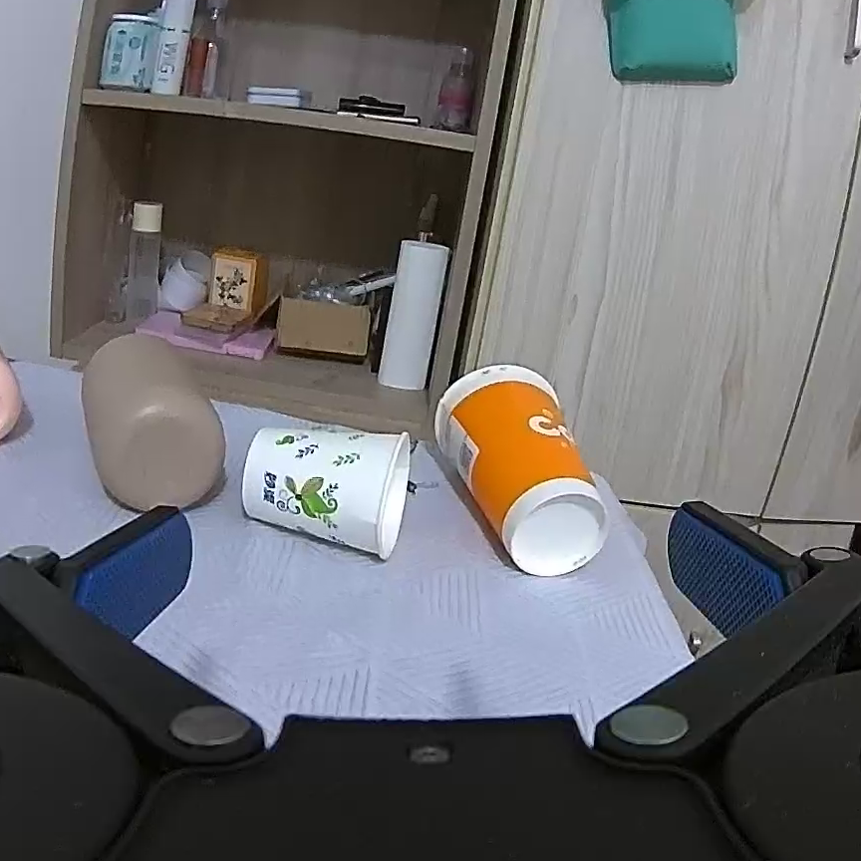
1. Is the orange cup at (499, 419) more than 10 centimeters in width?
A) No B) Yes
A
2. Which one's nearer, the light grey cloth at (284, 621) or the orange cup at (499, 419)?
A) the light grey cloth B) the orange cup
A
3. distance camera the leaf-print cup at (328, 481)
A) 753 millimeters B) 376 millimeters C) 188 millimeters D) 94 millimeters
B
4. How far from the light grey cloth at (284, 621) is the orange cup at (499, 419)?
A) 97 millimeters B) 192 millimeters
B
